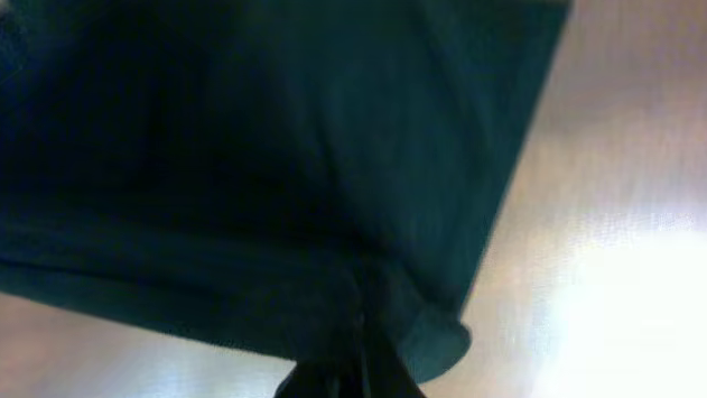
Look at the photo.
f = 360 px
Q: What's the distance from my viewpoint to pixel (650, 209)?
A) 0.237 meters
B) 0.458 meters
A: A
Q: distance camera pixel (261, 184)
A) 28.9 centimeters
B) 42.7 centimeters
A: A
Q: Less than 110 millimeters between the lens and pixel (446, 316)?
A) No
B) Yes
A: A
